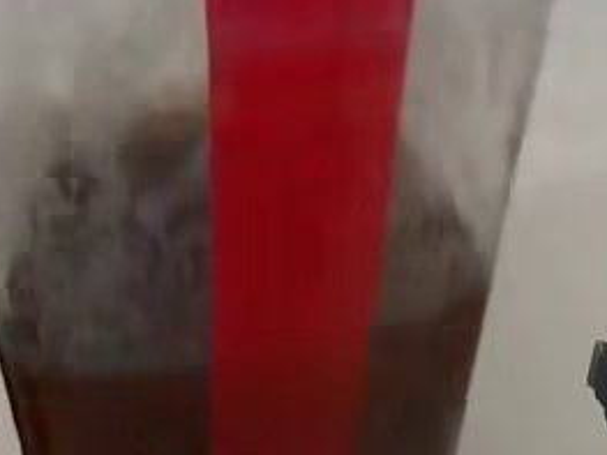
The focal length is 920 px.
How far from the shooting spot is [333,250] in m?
0.081

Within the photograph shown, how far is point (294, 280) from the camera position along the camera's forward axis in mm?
82

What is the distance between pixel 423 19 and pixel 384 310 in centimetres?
2.7

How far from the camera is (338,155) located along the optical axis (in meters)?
0.077

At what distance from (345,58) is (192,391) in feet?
0.114

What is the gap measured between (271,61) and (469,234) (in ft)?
0.093

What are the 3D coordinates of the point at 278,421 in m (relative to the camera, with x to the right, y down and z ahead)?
(-0.003, 0.019, 0.089)

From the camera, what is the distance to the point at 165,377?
0.086 metres

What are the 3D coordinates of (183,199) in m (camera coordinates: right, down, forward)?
(-0.010, -0.002, 0.078)

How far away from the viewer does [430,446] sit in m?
0.101

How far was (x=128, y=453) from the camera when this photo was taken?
9.0cm

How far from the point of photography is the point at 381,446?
0.313 feet

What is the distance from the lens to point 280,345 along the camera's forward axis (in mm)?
85

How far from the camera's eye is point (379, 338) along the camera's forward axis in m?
0.088

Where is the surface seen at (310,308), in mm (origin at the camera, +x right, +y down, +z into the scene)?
(1, 8, 84)

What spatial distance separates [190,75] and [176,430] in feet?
0.118

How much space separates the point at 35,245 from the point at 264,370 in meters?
0.024
